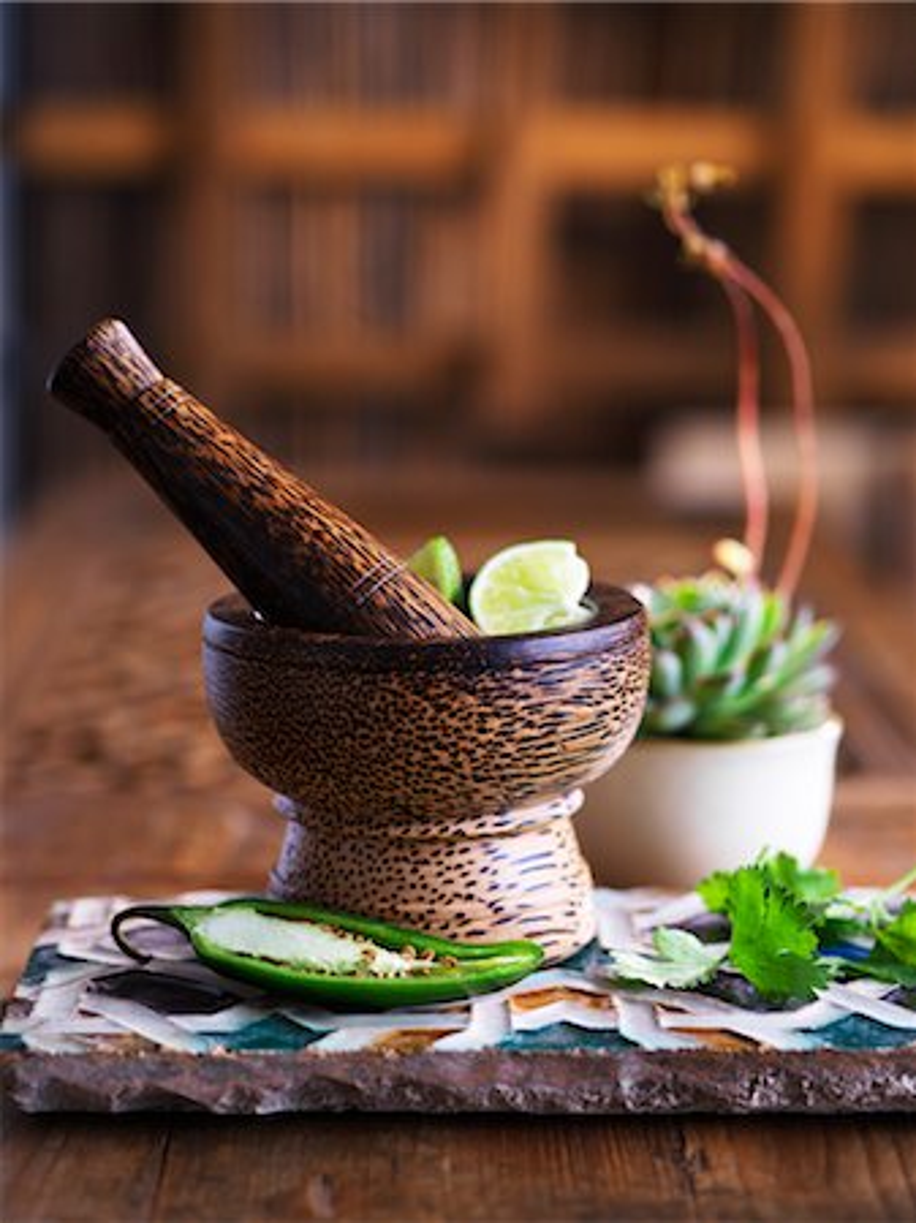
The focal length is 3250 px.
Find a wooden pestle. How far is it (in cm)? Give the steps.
Pixel: (245, 504)
Edge pixels: (66, 357), (474, 634)
Size in pixels = √((474 − 66)² + (634 − 357)²) = 493 px
Physical size ≈ 13.0 cm
Distance = focal length × physical size / size in pixels = 3250 × 13.0 / 493 = 85.7 cm
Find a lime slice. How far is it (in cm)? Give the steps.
Pixel: (531, 588)
Edge pixels: (471, 607), (588, 572)
Size in pixels = √((588 − 471)² + (607 − 572)²) = 122 px
Physical size ≈ 3.3 cm
Distance = focal length × physical size / size in pixels = 3250 × 3.3 / 122 = 87.9 cm
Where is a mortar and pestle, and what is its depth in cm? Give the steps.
Pixel: (381, 686)
Edge pixels: (77, 349), (593, 930)
Size in pixels = √((593 − 77)² + (930 − 349)²) = 777 px
Physical size ≈ 20.3 cm
Distance = focal length × physical size / size in pixels = 3250 × 20.3 / 777 = 84.9 cm
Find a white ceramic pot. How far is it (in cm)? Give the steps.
Pixel: (708, 805)
Edge pixels: (580, 838), (833, 775)
Size in pixels = √((833 − 580)² + (838 − 775)²) = 261 px
Physical size ≈ 7.9 cm
Distance = focal length × physical size / size in pixels = 3250 × 7.9 / 261 = 98.4 cm
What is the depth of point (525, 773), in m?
0.84
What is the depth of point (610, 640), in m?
0.84
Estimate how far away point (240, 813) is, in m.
1.14
